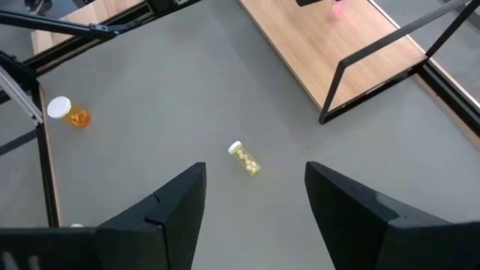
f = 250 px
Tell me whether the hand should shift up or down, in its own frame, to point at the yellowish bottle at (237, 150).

Shift down.

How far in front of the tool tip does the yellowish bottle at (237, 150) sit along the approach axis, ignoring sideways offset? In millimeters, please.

Estimated 297 millimeters.

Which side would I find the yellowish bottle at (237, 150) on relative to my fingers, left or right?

Left, no doubt.

